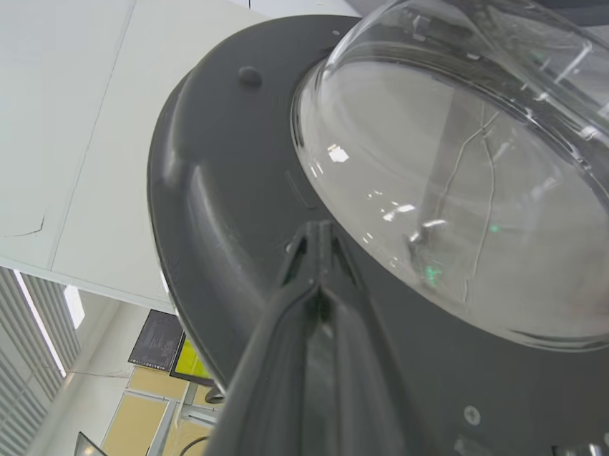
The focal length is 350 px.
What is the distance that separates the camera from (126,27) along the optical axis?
91.8cm

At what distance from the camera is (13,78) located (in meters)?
0.898

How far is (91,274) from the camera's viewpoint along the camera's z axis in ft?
4.526

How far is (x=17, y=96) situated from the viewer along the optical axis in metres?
0.899

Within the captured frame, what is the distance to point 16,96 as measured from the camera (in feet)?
2.951

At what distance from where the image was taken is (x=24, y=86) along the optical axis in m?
0.894

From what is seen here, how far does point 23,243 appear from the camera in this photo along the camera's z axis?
1328mm
